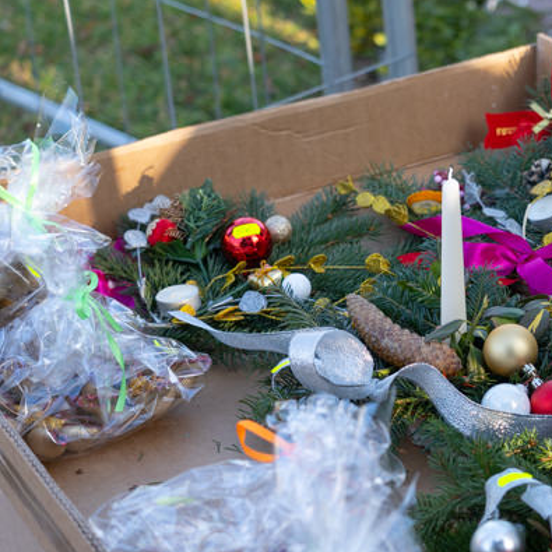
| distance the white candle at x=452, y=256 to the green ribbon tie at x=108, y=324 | 1 ft |
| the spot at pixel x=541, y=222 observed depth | 7 ft |
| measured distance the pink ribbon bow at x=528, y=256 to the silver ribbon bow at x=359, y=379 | 1 ft |
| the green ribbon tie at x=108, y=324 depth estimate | 6 ft |
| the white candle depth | 6 ft |
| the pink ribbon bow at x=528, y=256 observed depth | 7 ft |
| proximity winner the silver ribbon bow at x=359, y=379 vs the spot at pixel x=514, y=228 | the silver ribbon bow at x=359, y=379 |
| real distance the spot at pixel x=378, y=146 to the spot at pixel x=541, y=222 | 1 ft |
